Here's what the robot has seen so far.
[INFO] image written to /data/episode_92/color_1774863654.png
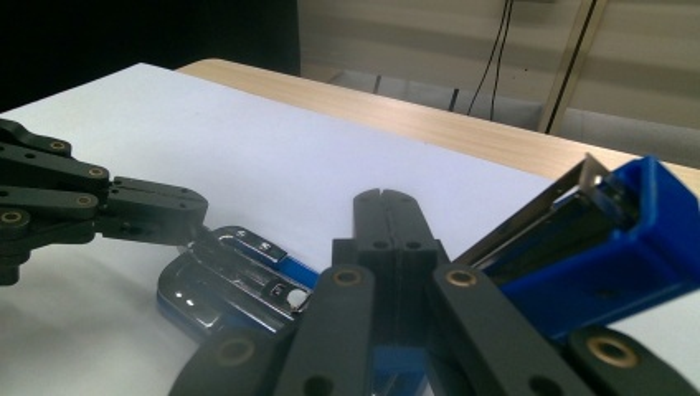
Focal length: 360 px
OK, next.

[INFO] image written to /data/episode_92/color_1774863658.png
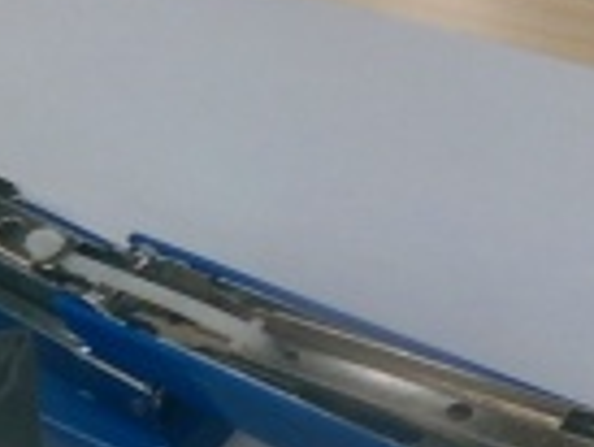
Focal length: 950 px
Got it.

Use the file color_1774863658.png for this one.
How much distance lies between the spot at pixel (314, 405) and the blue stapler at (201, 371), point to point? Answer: Best guess: 2.3 centimeters.
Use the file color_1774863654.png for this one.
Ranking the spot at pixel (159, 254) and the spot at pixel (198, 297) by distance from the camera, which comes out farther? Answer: The more distant is the spot at pixel (159, 254).
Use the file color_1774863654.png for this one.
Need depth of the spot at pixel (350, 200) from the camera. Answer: About 23.8 centimeters from the camera.
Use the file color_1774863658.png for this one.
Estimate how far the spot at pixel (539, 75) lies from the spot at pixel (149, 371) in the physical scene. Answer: They're about 17.9 centimeters apart.
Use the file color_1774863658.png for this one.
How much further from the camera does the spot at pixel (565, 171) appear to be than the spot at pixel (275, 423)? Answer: It's 9.8 centimeters farther away.
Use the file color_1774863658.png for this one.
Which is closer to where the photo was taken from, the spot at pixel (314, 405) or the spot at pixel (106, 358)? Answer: The spot at pixel (314, 405).
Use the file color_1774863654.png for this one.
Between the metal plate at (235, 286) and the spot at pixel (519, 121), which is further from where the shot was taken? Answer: The spot at pixel (519, 121) is more distant.
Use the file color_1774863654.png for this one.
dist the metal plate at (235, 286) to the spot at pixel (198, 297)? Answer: Estimated: 2.2 centimeters.
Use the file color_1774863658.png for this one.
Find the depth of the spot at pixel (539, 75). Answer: Estimated at 30.3 centimeters.
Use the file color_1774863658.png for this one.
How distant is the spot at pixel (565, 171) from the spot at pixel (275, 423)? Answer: Close to 13.4 centimeters.
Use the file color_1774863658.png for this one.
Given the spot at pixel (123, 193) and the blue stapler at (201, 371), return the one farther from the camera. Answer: My answer is the spot at pixel (123, 193).
